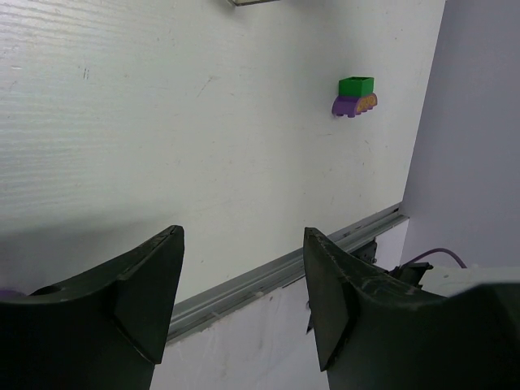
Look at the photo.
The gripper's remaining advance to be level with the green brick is 273 mm.
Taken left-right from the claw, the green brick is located 133 mm right.
